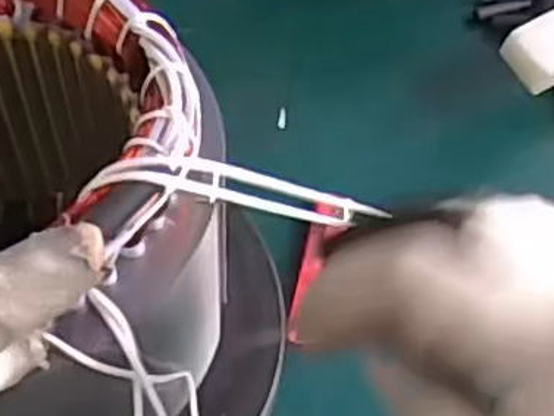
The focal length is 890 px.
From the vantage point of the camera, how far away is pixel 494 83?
49.4 centimetres

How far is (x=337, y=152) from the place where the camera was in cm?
47.6

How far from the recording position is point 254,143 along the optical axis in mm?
477

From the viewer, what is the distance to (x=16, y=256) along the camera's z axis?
0.709 feet

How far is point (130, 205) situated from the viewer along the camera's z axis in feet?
0.769

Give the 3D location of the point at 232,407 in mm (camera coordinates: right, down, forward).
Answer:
(-18, 84, 387)

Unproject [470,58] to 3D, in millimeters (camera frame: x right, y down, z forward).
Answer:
(111, -86, 503)

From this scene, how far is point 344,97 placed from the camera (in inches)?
19.29

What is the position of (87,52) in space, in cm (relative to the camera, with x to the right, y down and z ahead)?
(-6.5, -5.4, 30.9)

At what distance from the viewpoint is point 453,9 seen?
52.4 cm

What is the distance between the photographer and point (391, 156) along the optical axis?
471 millimetres

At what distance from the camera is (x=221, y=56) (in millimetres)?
496
